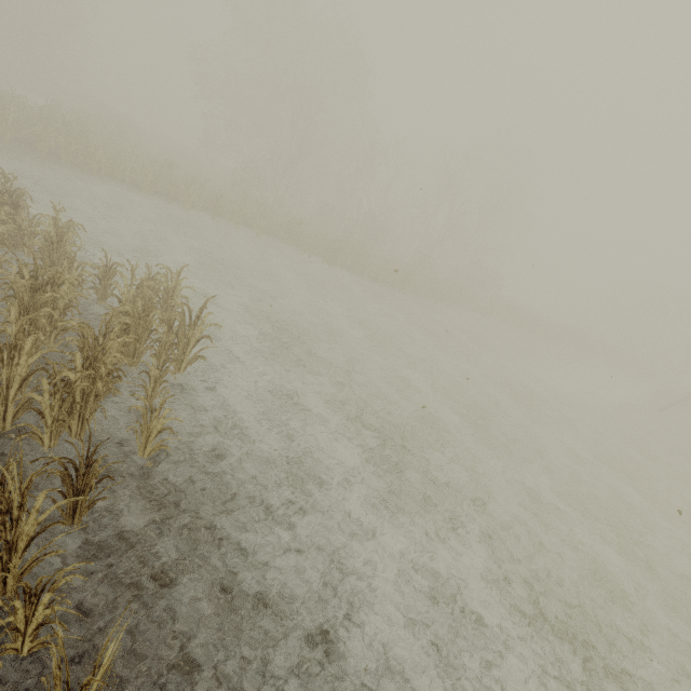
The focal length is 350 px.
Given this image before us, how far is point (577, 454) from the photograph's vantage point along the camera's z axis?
45.1 feet

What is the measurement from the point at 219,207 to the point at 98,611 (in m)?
19.9

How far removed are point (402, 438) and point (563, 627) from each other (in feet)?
15.4

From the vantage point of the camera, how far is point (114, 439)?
5555mm

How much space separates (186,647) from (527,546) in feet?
23.7

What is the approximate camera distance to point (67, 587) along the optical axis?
3.79 m

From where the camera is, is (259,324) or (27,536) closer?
(27,536)

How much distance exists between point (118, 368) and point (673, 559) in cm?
1520

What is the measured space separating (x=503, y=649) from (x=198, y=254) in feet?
50.2

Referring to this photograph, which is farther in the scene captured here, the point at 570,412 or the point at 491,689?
the point at 570,412

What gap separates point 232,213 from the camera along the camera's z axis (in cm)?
2089

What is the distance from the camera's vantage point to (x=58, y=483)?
4648 millimetres

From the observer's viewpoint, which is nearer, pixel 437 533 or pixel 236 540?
pixel 236 540

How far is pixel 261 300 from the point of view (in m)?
13.2

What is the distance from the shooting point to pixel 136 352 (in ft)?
22.7

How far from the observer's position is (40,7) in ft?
103

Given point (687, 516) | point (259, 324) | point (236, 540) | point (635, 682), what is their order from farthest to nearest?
point (687, 516)
point (259, 324)
point (635, 682)
point (236, 540)

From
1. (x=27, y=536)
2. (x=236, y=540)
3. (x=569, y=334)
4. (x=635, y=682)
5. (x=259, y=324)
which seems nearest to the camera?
(x=27, y=536)

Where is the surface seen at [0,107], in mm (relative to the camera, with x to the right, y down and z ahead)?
(-15601, -10767, 15625)
